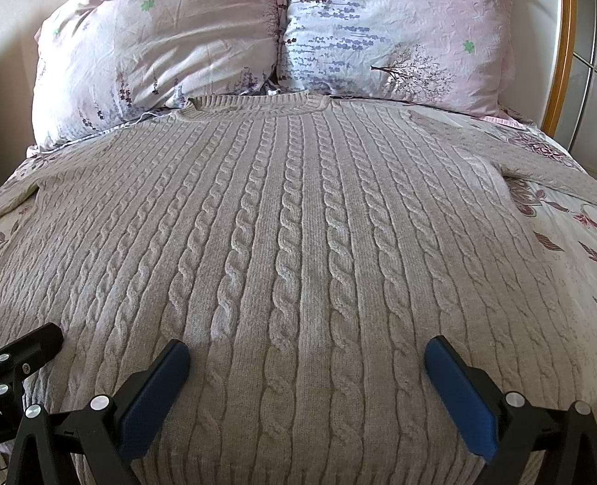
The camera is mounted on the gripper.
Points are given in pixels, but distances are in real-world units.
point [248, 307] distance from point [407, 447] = 8.9cm.
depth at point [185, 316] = 11.9cm.
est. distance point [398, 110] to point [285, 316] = 32.7cm.
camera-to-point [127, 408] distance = 5.9cm.
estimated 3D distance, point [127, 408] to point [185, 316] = 6.1cm.
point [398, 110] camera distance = 33.0cm.
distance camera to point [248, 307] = 12.3cm.
